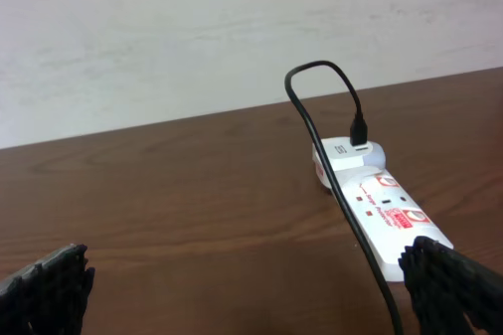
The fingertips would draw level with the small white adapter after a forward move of 16.7 cm.
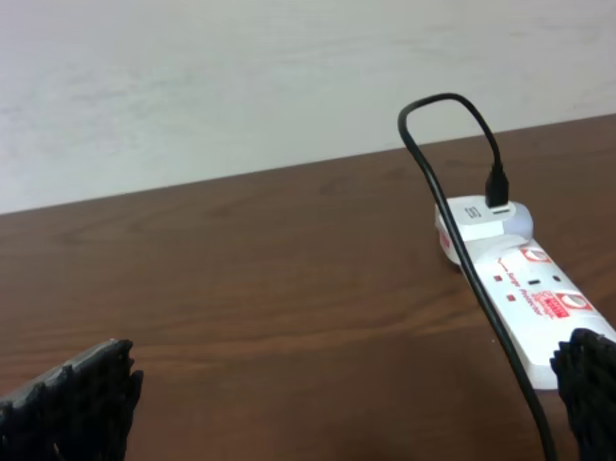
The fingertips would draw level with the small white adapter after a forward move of 16.7 cm.
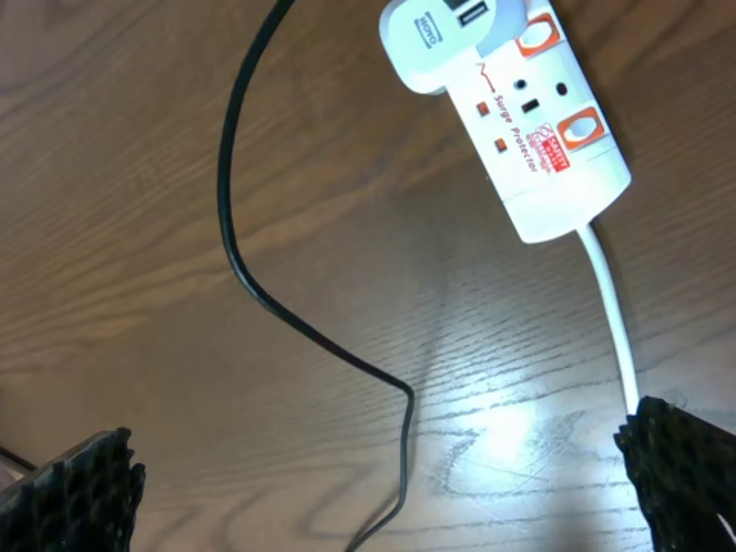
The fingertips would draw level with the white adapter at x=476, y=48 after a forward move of 18.8 cm.
